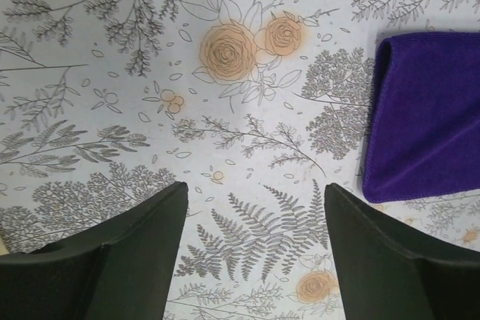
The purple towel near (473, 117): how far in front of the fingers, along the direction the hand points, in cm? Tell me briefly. Around 12.0 cm to go.
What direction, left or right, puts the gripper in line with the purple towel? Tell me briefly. Going by the photo, right.
